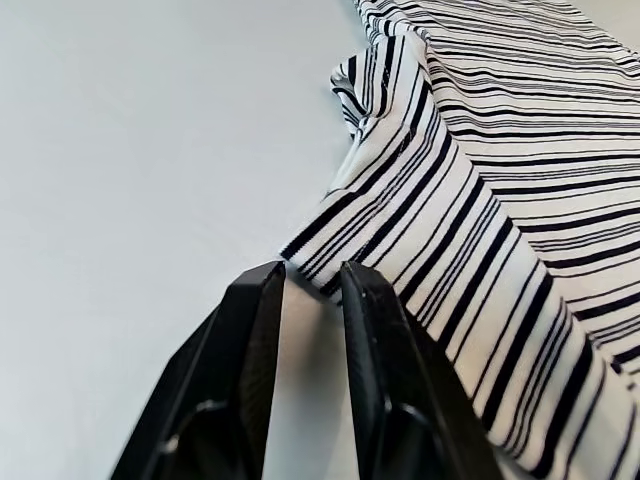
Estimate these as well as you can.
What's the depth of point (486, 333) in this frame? ~107 mm
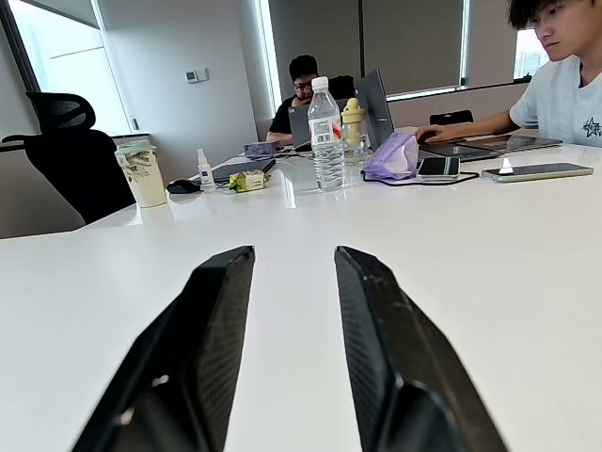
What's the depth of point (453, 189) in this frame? ~538 mm
